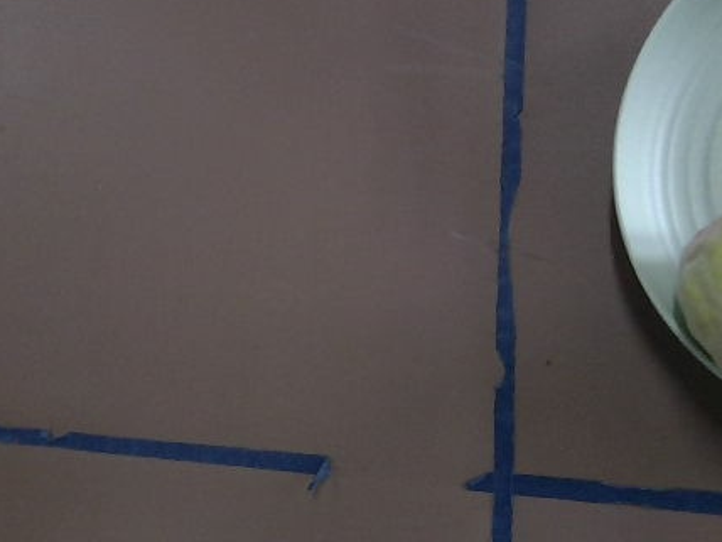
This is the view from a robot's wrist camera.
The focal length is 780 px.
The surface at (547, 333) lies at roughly 14 inches from the camera.
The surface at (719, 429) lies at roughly 13 inches from the camera.
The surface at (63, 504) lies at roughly 18 inches from the camera.
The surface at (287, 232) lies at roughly 17 inches from the camera.
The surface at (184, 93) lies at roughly 18 inches from the camera.
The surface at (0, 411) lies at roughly 19 inches from the camera.
